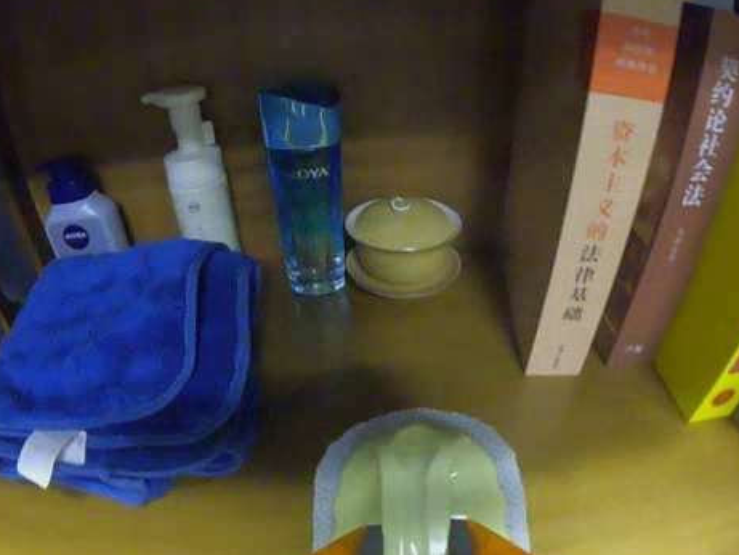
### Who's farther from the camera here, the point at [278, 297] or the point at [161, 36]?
the point at [278, 297]

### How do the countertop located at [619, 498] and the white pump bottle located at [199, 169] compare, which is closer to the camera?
the countertop

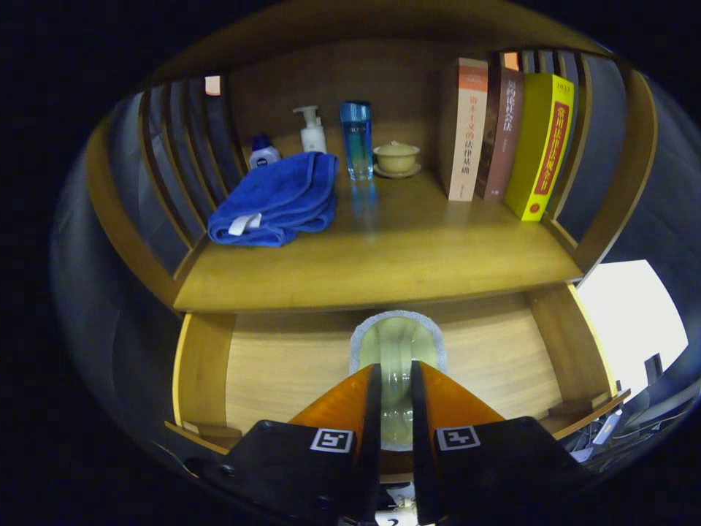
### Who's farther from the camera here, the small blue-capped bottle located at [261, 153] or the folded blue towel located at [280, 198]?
the small blue-capped bottle

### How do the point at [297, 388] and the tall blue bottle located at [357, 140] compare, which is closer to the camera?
the point at [297, 388]

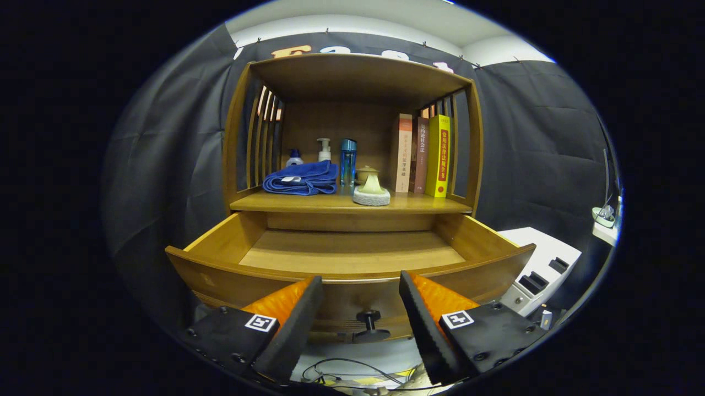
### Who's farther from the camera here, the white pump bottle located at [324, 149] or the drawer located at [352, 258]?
the white pump bottle

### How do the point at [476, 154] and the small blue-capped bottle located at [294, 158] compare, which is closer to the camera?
the point at [476, 154]

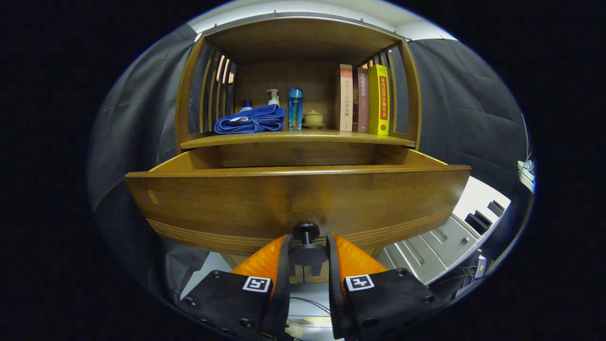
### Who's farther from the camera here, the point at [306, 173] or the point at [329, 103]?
the point at [329, 103]

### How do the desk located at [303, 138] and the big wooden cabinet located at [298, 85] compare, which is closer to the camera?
the desk

